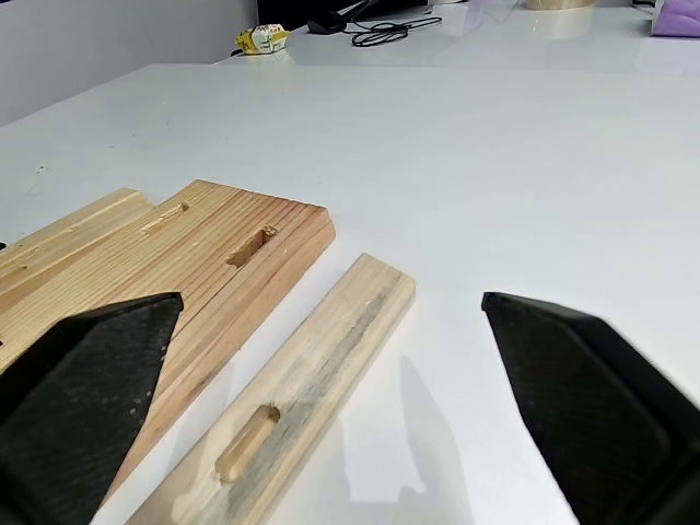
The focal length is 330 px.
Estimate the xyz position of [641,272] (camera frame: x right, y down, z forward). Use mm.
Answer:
(151, -5, 166)

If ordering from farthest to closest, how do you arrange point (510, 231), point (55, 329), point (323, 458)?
1. point (510, 231)
2. point (323, 458)
3. point (55, 329)

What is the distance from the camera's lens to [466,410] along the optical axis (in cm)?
13.3

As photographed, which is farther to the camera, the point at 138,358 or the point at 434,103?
the point at 434,103

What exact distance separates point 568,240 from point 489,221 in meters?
0.044

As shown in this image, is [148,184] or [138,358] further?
[148,184]

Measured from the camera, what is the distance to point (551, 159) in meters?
0.248

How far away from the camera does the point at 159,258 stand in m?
0.204

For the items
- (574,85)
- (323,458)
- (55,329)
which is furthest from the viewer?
(574,85)

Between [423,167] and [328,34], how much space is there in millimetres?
619

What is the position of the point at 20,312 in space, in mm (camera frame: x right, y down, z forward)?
(-188, 18, 192)

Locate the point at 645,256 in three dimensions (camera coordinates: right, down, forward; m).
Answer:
(0.159, -0.013, 0.172)

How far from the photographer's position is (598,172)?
8.96 inches

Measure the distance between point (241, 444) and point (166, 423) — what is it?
0.146 feet

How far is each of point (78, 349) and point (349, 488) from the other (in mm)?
102

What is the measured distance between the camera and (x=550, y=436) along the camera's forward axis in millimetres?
69

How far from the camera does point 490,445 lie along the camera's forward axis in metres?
0.123

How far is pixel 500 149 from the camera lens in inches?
10.64

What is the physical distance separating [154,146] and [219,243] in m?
0.291

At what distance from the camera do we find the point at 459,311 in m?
0.167

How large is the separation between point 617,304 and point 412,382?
10.4cm

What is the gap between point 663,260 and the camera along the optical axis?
0.551 feet

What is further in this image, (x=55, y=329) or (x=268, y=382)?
(x=268, y=382)
